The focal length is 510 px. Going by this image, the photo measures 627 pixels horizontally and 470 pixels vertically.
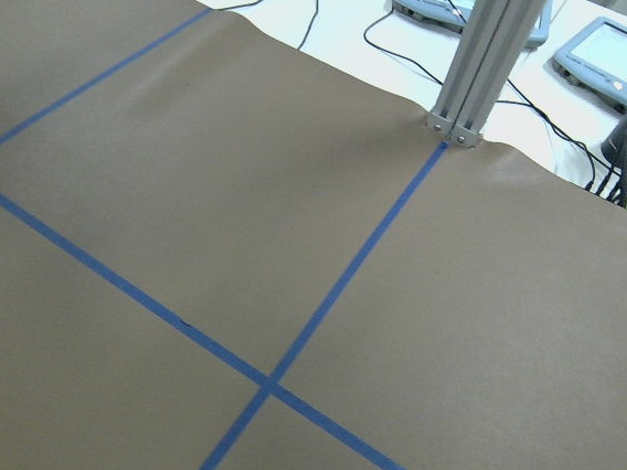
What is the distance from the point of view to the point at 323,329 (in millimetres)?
475

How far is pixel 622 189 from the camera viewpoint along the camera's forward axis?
2.248 feet

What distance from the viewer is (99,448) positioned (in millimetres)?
397

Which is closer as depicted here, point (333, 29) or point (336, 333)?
point (336, 333)

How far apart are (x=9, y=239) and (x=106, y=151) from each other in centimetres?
14.2

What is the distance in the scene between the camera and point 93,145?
0.586 metres

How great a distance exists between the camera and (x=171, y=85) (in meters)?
0.664

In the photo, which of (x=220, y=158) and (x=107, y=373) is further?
(x=220, y=158)

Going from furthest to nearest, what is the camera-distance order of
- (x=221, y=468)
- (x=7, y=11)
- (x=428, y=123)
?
(x=7, y=11)
(x=428, y=123)
(x=221, y=468)

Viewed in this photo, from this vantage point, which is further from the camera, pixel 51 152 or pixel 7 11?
pixel 7 11

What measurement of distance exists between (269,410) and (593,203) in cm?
45.7

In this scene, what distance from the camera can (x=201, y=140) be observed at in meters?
0.608

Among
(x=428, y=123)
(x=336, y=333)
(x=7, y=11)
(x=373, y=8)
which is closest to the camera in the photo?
(x=336, y=333)

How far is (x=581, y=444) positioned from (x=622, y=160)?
19.00 inches

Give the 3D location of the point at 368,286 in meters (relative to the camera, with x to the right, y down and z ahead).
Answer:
(0.055, 0.051, 0.508)

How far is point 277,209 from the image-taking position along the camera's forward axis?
55.6 cm

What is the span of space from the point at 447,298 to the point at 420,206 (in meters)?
0.119

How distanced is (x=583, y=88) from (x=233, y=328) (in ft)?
2.594

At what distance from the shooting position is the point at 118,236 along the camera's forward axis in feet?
1.689

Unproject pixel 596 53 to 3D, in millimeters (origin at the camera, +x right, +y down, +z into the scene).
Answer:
(507, -326, 893)

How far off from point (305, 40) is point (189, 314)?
2.146 ft

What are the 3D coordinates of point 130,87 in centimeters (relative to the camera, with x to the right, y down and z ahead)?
(-23.2, -18.7, 65.3)

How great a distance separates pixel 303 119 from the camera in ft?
2.125
